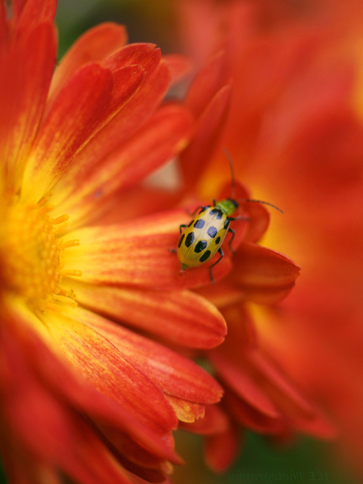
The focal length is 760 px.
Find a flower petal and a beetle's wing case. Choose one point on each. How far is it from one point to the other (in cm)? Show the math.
Flower petal: at (137, 256), depth ~ 5.7 cm
Beetle's wing case: at (202, 237), depth ~ 5.5 cm
Difference across the image ~ 0.5 cm
Depth difference = 5.7 - 5.5 = 0.2 cm
Total distance = sqrt(difference across the image**2 + depth difference**2) = sqrt(0.5**2 + 0.2**2) = 0.5 cm
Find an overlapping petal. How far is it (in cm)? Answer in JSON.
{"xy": [159, 312], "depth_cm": 5.6}
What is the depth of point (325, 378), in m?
0.07
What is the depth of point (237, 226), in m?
0.06
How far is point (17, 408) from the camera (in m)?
0.04
